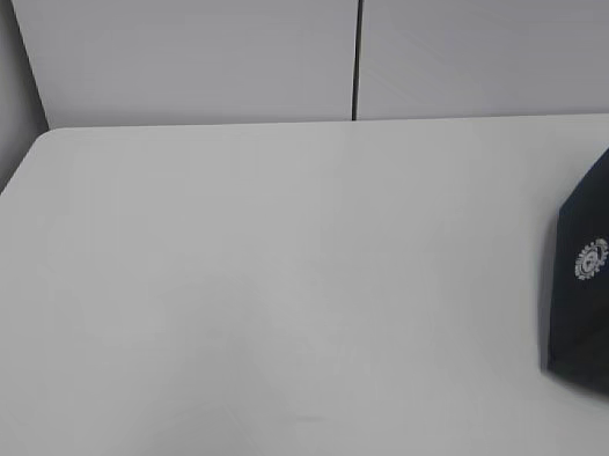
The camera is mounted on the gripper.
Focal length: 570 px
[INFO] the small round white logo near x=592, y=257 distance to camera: 39 cm
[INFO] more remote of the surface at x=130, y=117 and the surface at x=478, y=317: the surface at x=130, y=117
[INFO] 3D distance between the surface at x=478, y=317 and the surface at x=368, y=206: 15 cm
